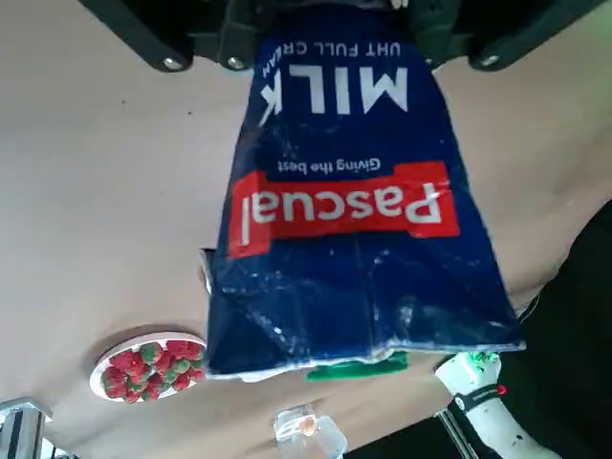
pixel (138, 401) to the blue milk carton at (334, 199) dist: 73.7 centimetres.
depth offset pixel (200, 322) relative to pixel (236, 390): -20.8 centimetres.
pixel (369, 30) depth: 9.0 centimetres.
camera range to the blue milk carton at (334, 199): 7.7 centimetres.
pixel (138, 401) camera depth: 66.5 centimetres.
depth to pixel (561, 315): 97.4 centimetres.
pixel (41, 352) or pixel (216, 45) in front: Pixel (216, 45).
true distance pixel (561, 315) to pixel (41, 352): 114.4 centimetres.
